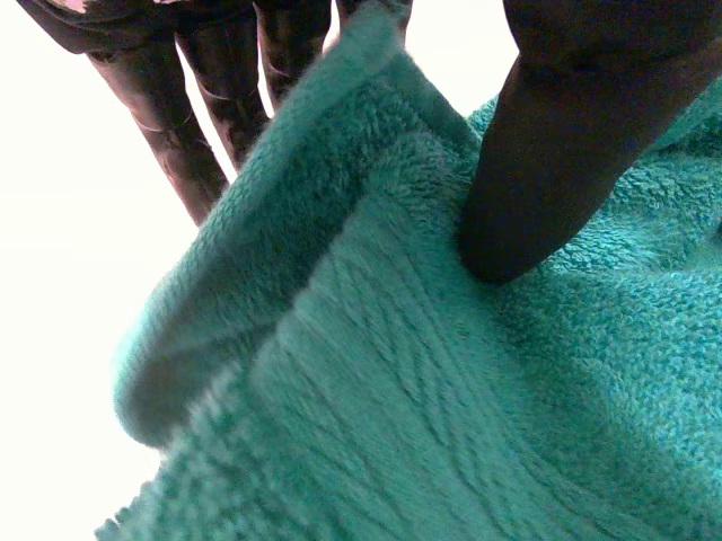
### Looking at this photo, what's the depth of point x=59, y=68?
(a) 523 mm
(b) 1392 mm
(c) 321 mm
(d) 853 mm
(a) 523 mm

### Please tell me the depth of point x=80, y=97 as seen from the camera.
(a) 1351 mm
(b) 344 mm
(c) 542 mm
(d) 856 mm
(c) 542 mm

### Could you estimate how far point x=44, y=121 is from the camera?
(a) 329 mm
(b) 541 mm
(b) 541 mm

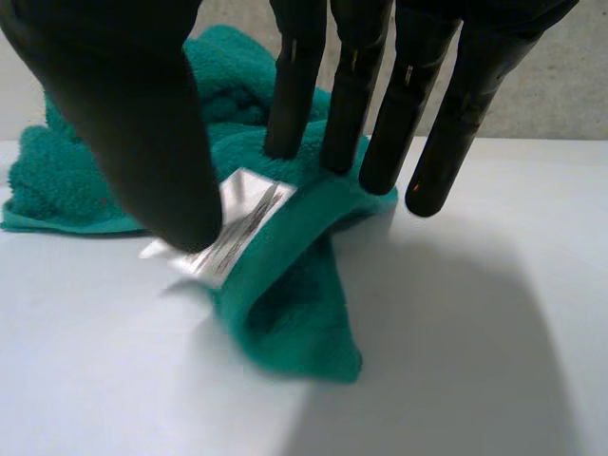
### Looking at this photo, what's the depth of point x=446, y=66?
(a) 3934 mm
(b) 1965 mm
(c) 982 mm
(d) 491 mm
(d) 491 mm

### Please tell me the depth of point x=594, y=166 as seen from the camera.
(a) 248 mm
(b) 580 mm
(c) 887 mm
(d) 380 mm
(d) 380 mm

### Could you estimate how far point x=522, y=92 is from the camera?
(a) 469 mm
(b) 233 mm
(a) 469 mm

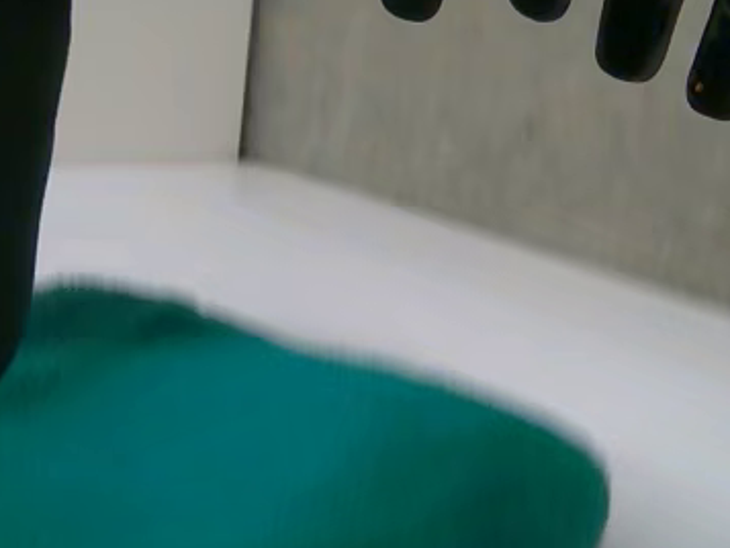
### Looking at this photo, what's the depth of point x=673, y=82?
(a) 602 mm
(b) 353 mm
(a) 602 mm

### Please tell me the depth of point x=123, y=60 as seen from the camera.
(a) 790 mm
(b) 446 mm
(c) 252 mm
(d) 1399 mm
(a) 790 mm

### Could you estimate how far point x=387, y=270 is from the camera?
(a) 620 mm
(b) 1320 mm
(a) 620 mm

